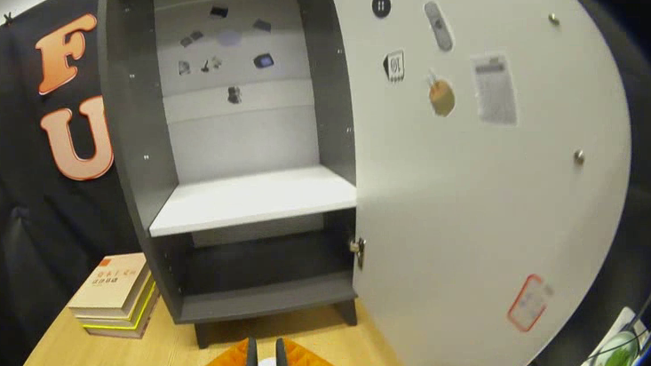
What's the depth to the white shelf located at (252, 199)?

46.5cm

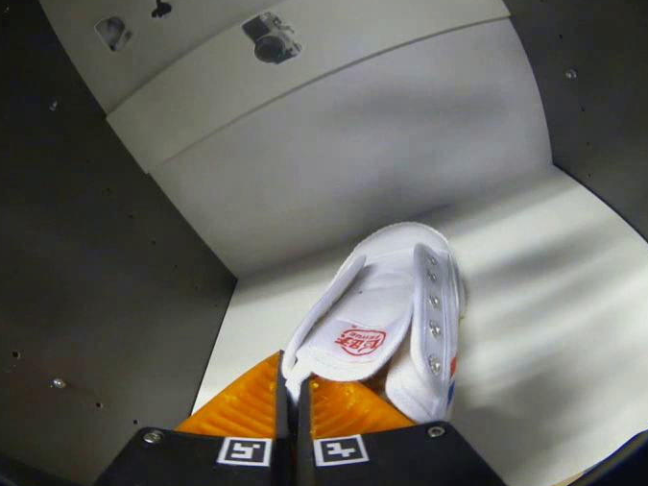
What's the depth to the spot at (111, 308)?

17.0cm

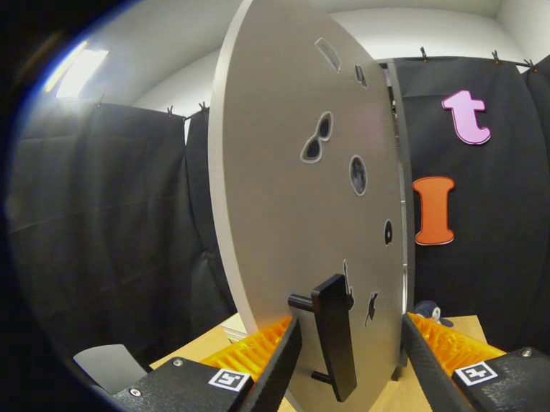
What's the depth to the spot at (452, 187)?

73.8cm

